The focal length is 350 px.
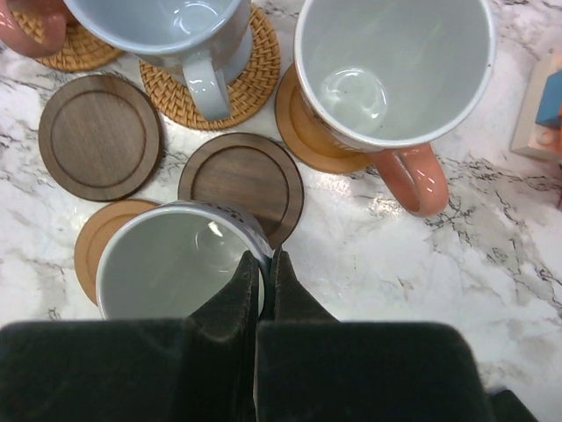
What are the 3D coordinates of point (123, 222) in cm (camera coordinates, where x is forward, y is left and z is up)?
(24.8, 11.6, -0.7)

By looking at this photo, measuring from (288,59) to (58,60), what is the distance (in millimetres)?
163

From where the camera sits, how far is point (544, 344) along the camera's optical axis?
0.845ft

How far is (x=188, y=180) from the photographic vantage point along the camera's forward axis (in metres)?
0.24

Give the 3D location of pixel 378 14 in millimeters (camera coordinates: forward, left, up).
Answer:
(172, -48, 100)

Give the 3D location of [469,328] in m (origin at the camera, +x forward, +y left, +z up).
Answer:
(0.257, -0.140, -0.087)

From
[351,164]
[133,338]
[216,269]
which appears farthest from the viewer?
[351,164]

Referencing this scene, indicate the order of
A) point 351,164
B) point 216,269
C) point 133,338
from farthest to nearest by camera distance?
1. point 351,164
2. point 216,269
3. point 133,338

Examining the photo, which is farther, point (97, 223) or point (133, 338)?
point (97, 223)

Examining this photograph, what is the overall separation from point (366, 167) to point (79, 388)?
0.23m

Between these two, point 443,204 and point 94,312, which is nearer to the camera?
point 443,204

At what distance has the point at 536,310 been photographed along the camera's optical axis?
0.839ft

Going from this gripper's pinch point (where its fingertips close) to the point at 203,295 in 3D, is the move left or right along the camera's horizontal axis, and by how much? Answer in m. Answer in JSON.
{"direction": "left", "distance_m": 0.037}

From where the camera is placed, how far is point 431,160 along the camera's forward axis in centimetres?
16.1

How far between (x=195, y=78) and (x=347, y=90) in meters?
0.11

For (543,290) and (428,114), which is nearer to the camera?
(428,114)

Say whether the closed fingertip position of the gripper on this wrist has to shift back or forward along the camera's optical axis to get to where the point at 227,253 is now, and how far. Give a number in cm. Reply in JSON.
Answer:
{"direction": "forward", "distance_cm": 4.9}

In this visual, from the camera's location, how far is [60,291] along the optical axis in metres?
0.26

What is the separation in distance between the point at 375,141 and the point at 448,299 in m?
0.17

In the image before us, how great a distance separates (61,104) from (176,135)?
3.25 inches

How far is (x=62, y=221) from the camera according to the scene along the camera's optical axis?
0.836ft

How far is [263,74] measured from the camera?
9.44 inches

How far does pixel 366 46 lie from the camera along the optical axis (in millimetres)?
206

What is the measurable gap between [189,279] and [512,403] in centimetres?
24.8

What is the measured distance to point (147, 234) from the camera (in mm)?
145

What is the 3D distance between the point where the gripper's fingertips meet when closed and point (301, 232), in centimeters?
10.6

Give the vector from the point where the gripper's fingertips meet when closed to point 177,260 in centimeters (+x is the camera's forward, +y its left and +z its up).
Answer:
(2.8, 4.8, -0.5)
